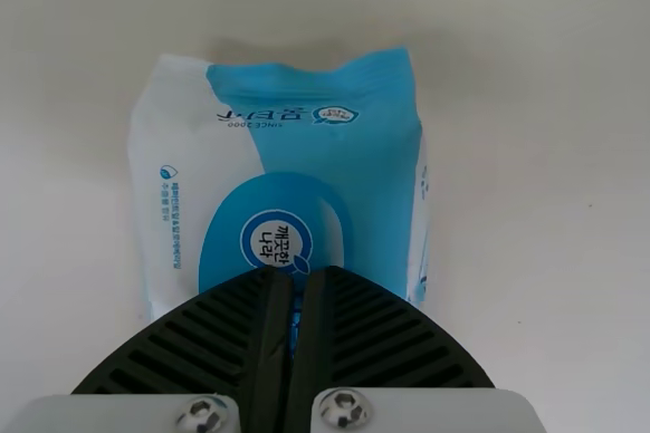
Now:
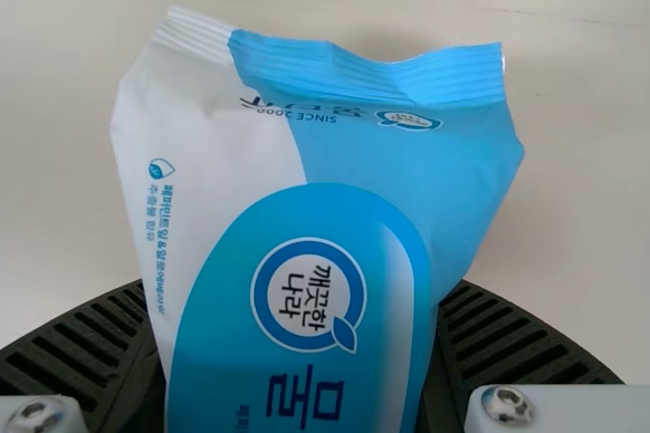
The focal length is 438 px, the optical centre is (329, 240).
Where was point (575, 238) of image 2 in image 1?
[497, 36]
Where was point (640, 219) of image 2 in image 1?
[566, 8]
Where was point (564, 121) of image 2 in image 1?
out of view
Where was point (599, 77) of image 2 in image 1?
out of view
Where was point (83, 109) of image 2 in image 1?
out of view
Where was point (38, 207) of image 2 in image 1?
out of view
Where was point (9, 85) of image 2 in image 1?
out of view
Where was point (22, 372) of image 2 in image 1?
on the gripper
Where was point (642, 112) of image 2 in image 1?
out of view
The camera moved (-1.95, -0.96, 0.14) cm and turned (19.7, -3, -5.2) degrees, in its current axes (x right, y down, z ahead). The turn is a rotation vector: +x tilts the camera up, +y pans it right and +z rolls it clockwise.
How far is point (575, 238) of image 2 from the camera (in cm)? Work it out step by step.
In image 1: (497, 36)
Lens distortion: small
Corrected for the turn = (497, 36) rotated by (-19.7, 3, 5.2) degrees = (518, 213)
Disparity in x = 518 - 575 = -57 px
Pixels from centre = 518 - 329 = 189 px
Depth = (focal length × move right - pixels from centre × move ahead) / disparity = (438 × (-1.95) - 189 × 0.14) / (-57) = (-854.1 - 26.46) / (-57) = -880.56 / (-57) = 15.4 cm
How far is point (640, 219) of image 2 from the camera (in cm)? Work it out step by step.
In image 1: (566, 8)
Lens distortion: small
Corrected for the turn = (566, 8) rotated by (-19.7, 3, 5.2) degrees = (583, 194)
Disparity in x = 583 - 640 = -57 px
Pixels from centre = 583 - 329 = 254 px
Depth = (focal length × move right - pixels from centre × move ahead) / disparity = (438 × (-1.95) - 254 × 0.14) / (-57) = (-854.1 - 35.56) / (-57) = -889.66 / (-57) = 15.6 cm
